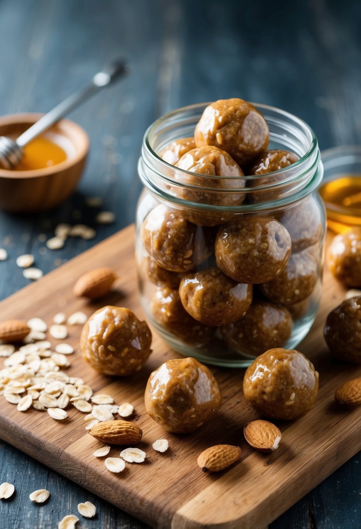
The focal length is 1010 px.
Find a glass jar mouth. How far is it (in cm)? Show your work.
Location: (271, 180)
Edge pixels: (142, 156), (318, 159)
Apparent span = sqrt((318 - 142)^2 + (159 - 156)^2) = 176 px
True span ≈ 8.5 cm
Depth = focal length * true span / apparent span = 1010 * 8.5 / 176 = 48.8 cm
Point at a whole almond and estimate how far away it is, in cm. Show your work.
Location: (117, 432)
Edge pixels: (89, 430), (142, 433)
Apparent span = sqrt((142 - 89)^2 + (433 - 430)^2) = 53 px
True span ≈ 2.4 cm
Depth = focal length * true span / apparent span = 1010 * 2.4 / 53 = 45.7 cm
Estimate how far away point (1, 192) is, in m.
0.628
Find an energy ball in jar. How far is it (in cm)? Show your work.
Location: (210, 184)
Edge pixels: (207, 145), (213, 225)
Apparent span = sqrt((213 - 207)^2 + (225 - 145)^2) = 80 px
True span ≈ 3.6 cm
Depth = focal length * true span / apparent span = 1010 * 3.6 / 80 = 45.5 cm
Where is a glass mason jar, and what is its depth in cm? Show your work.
Location: (211, 240)
Edge pixels: (207, 103), (228, 365)
Apparent span = sqrt((228 - 207)^2 + (365 - 103)^2) = 263 px
True span ≈ 12.4 cm
Depth = focal length * true span / apparent span = 1010 * 12.4 / 263 = 47.6 cm
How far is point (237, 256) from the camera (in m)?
0.446
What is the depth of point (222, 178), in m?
0.446
